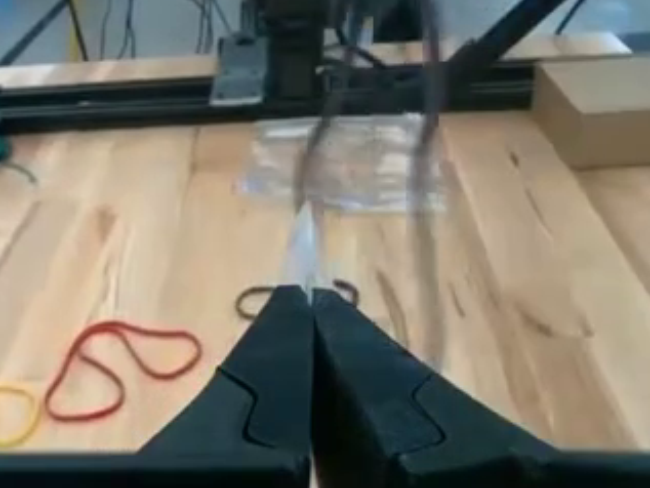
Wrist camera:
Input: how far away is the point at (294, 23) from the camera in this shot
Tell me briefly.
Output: Roughly 22.9 inches from the viewpoint.
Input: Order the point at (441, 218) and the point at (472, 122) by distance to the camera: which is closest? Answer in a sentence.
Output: The point at (441, 218) is closest.
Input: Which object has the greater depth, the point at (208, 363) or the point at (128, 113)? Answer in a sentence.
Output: It would be the point at (128, 113).
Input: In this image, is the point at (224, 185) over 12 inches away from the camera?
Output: Yep.
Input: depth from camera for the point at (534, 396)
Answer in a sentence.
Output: The camera is 15.1 inches from the point at (534, 396).
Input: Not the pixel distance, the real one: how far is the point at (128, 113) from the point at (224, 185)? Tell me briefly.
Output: Best guess: 6.3 inches.
